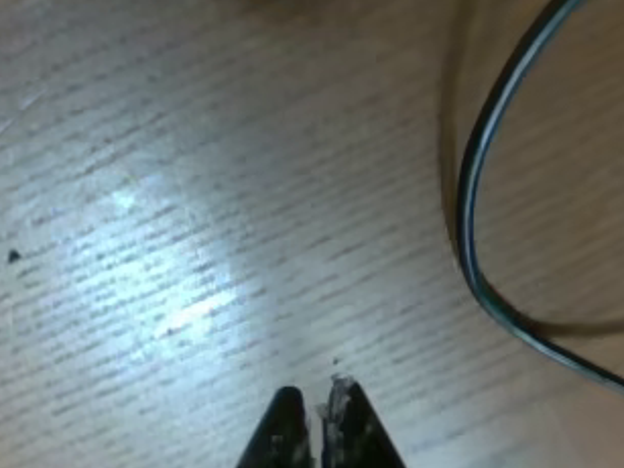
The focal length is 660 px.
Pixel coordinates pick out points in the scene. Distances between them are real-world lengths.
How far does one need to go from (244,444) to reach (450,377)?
6.5cm

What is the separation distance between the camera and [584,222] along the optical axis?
0.607 feet

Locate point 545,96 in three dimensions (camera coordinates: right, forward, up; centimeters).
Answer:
(5.8, 16.3, 3.4)

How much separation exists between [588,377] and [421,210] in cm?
9.3

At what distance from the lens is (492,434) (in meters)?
0.22

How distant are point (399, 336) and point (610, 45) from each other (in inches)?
3.72

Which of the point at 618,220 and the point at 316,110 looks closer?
the point at 316,110

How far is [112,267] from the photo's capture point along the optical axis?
0.16 meters

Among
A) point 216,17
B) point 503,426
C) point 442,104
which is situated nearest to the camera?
point 216,17

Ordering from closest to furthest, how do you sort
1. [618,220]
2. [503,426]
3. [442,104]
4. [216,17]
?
[216,17], [442,104], [618,220], [503,426]

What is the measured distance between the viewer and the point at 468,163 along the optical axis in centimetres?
16.6

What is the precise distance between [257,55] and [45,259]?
6.9cm

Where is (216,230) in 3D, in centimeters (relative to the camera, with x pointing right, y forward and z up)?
(-2.3, 16.1, 0.1)

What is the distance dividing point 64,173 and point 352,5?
74 millimetres

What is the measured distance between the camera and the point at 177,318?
17.1 cm

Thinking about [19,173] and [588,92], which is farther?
[588,92]

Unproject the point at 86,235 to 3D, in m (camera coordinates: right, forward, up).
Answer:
(-0.053, 0.155, 0.000)

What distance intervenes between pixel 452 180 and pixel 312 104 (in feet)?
0.14

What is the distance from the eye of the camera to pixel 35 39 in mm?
131

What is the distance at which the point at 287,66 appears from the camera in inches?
5.72

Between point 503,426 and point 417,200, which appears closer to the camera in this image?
point 417,200

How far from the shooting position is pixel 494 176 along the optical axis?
0.17 metres

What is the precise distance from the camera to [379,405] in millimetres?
203
